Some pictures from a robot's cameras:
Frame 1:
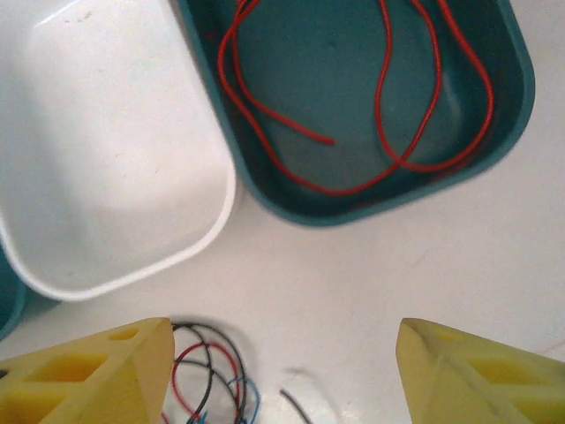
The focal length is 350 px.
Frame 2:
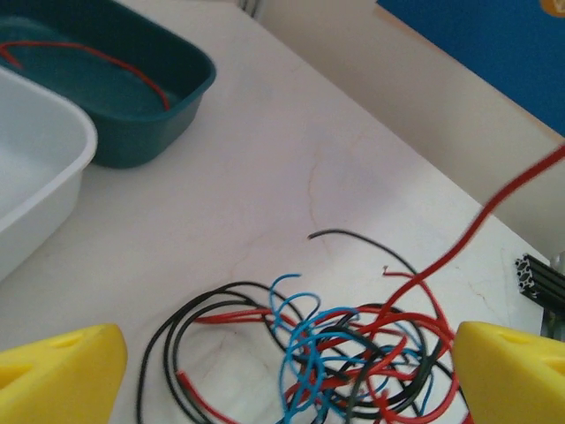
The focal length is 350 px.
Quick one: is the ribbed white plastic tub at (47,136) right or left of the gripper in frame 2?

Left.

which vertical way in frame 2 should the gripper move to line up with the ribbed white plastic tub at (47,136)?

Up.

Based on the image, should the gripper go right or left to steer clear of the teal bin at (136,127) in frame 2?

Right.

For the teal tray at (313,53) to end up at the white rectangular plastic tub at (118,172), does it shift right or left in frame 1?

Left.

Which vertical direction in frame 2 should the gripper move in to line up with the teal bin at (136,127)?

Up.

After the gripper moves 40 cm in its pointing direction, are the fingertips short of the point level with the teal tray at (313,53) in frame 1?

No.

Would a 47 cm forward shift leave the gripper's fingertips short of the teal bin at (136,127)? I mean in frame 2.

No.

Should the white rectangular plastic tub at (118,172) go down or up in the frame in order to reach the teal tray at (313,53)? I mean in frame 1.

Up.

